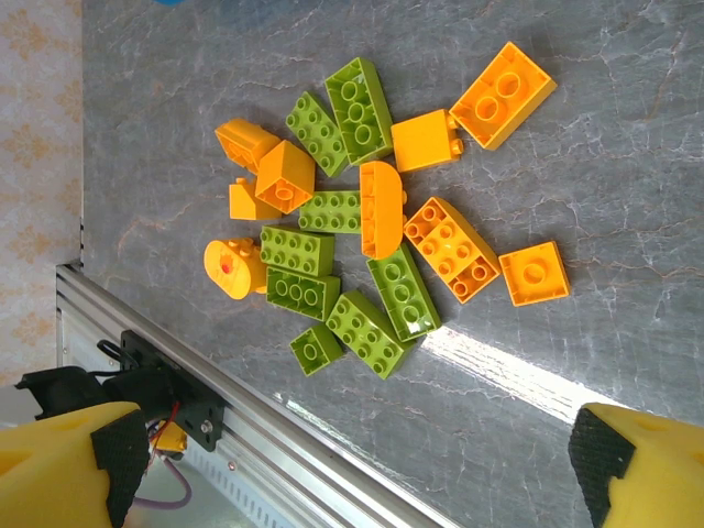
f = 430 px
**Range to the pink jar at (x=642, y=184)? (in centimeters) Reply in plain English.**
I can't answer that: there isn't a pink jar in the photo.

**Find any legos. Give the pixel, then the depth in centimeters.**
(x=374, y=243), 28.2 centimeters

